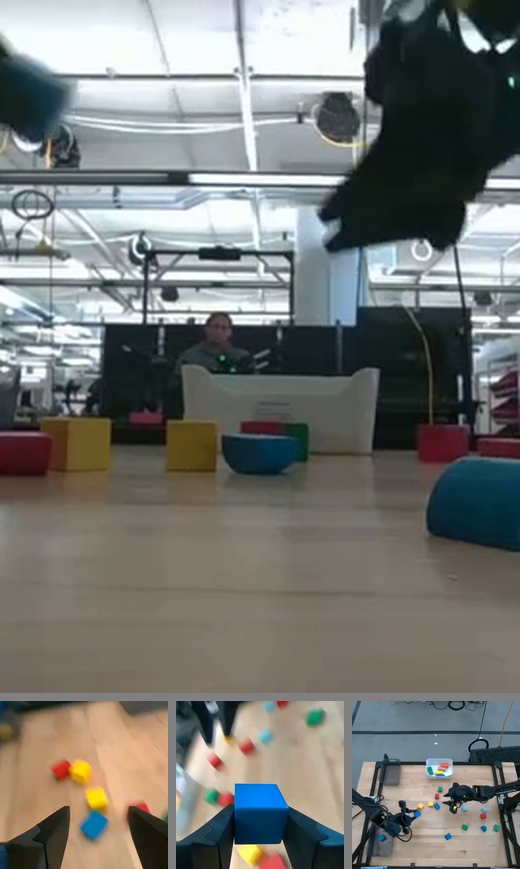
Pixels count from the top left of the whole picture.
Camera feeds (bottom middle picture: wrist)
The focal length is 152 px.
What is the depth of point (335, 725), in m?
0.32
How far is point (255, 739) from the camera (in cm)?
44.9
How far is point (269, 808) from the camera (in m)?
0.08
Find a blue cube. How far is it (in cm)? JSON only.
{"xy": [260, 813], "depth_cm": 8.5}
